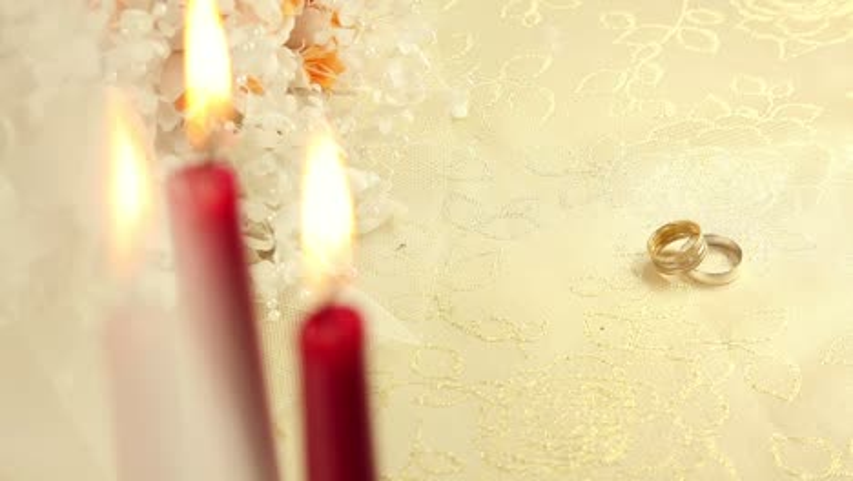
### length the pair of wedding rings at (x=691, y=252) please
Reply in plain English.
Somewhere around 0.036 meters.

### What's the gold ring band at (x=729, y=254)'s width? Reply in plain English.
About 0.019 meters.

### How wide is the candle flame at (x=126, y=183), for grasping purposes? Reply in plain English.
About 0.009 meters, judging by the image.

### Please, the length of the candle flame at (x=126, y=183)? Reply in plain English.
It's 0.039 meters long.

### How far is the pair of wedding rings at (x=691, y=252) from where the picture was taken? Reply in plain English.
I'd estimate 0.691 meters.

